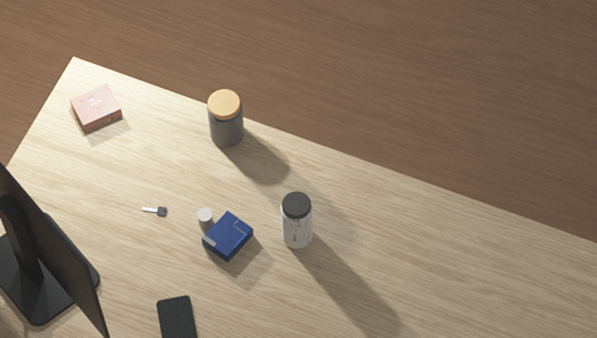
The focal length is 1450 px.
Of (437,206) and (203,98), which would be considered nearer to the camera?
(437,206)

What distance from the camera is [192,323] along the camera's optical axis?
288.4 centimetres

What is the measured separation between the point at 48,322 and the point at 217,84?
1342 millimetres

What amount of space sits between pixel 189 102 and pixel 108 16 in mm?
1144

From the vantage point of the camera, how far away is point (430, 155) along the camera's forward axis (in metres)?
3.968

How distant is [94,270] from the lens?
9.661 feet

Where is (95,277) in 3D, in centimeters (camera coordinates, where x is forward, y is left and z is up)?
(293.6, 41.0, -22.0)

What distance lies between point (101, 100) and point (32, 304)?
48.7 cm

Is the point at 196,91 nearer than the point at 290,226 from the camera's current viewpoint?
No

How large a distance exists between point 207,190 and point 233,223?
11.5cm

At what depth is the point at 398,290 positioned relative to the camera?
9.596ft

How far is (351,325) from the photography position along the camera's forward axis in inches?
113.67

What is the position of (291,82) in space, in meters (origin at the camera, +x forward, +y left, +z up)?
(4.093, 0.019, 0.243)

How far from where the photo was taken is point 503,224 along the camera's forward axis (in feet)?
9.834

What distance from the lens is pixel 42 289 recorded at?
115.14 inches

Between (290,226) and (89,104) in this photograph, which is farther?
(89,104)

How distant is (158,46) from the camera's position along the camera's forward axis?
4161 millimetres
